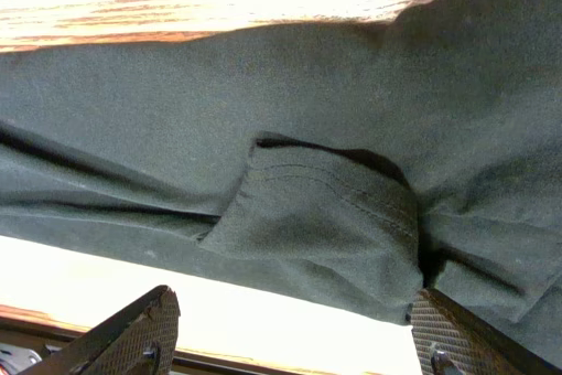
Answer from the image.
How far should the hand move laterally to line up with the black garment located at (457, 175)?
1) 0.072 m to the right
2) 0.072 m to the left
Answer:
1
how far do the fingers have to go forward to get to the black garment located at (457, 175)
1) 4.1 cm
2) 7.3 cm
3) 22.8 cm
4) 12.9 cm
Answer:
2
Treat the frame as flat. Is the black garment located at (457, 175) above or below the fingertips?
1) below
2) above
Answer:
2
